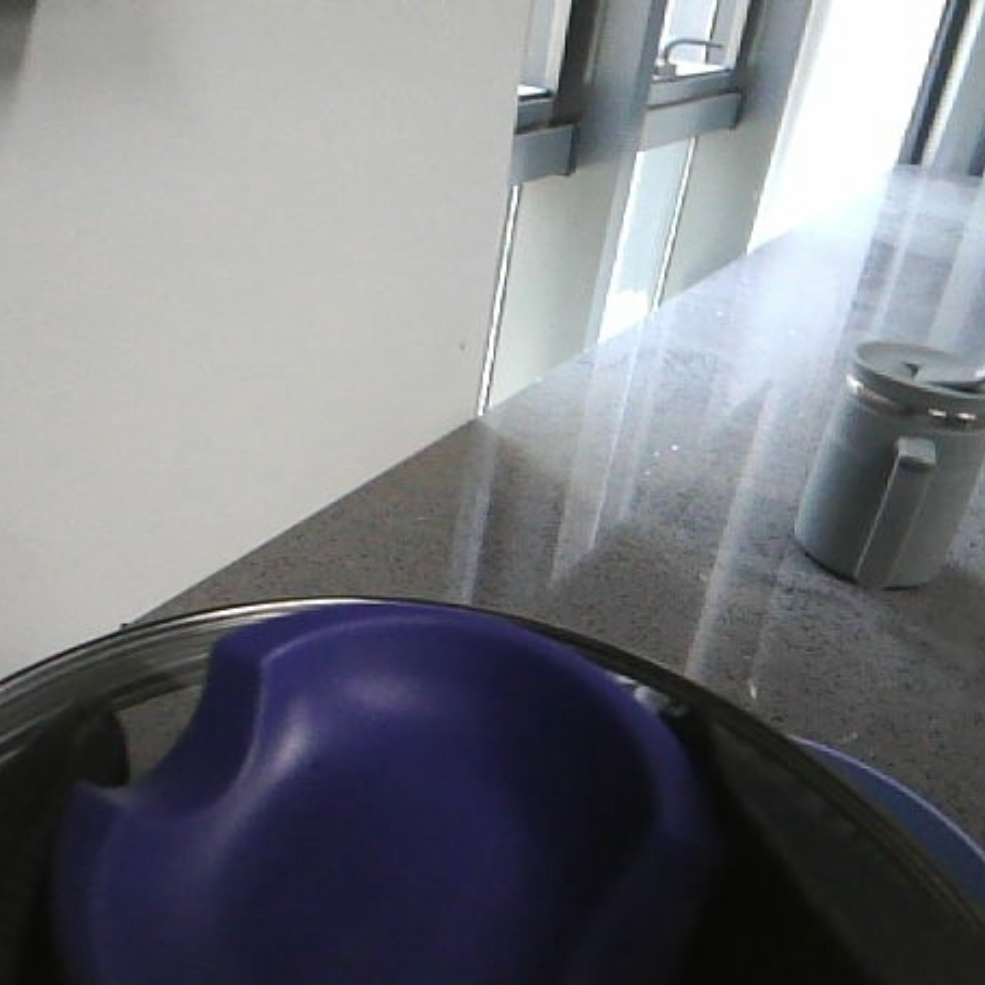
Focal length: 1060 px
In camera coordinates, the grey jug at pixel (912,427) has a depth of 0.590 meters.
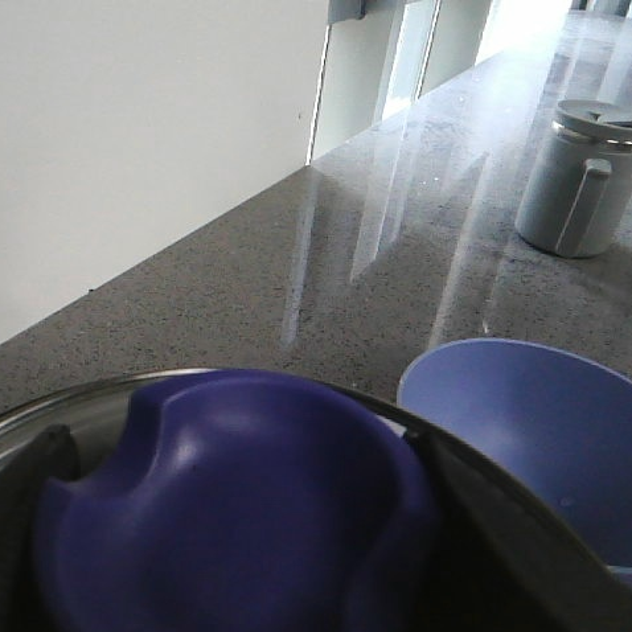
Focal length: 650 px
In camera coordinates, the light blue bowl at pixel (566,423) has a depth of 0.375 meters.
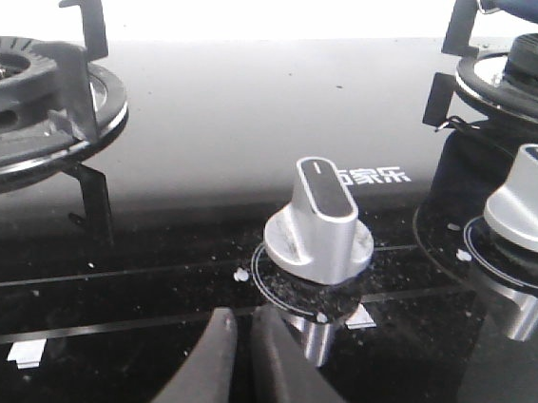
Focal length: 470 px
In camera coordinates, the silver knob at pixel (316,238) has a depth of 0.162 meters.
